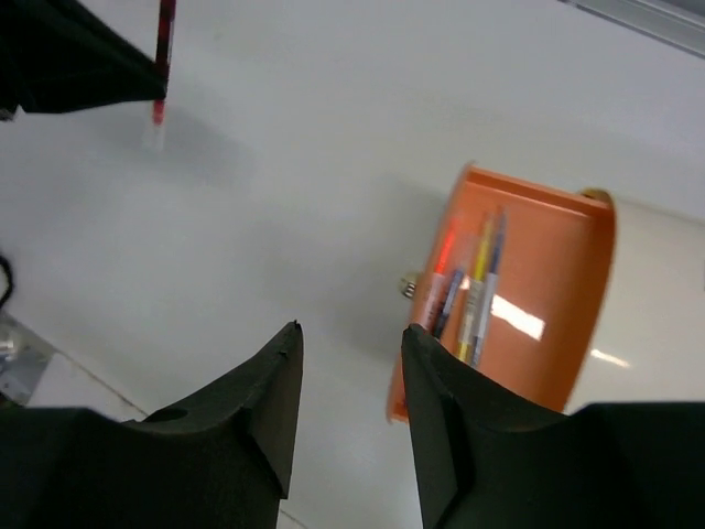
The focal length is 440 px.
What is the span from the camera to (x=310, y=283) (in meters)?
0.534

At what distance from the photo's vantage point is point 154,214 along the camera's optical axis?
0.577 meters

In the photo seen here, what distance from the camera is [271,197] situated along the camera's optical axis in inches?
21.66

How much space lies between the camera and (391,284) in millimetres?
517

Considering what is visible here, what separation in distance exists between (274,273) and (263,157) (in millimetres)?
151

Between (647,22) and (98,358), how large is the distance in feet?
2.597

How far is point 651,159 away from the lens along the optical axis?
1.569ft

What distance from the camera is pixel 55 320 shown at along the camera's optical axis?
0.595 metres

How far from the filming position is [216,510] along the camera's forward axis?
0.061 metres

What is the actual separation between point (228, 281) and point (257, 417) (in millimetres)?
498

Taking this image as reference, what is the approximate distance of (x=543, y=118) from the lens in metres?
0.500

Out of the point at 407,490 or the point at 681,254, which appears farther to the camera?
the point at 407,490

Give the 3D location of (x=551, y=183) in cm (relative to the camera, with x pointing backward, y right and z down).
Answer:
(-49.4, 21.9, -9.9)

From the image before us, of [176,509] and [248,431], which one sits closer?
[176,509]

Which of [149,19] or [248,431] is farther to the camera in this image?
[149,19]

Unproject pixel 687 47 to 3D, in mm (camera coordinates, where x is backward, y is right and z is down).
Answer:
(-477, 364, -247)

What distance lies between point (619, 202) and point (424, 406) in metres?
0.249

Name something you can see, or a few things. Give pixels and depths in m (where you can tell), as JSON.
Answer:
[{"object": "dark blue pen", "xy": [496, 245], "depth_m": 0.326}, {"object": "orange-red pen", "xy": [445, 251]}, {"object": "orange drawer", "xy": [552, 331], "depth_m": 0.312}]
